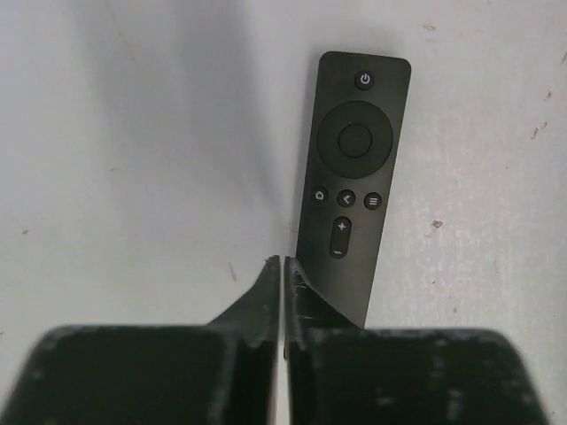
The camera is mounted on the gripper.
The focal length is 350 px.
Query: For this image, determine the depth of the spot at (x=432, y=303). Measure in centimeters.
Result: 18.1cm
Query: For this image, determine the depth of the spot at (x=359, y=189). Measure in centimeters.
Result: 15.5cm
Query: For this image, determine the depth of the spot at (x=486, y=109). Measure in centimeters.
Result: 15.7cm
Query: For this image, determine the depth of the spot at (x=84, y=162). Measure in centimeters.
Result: 18.0cm
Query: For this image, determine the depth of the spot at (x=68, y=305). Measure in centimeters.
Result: 20.1cm
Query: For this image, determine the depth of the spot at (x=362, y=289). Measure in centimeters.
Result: 16.7cm
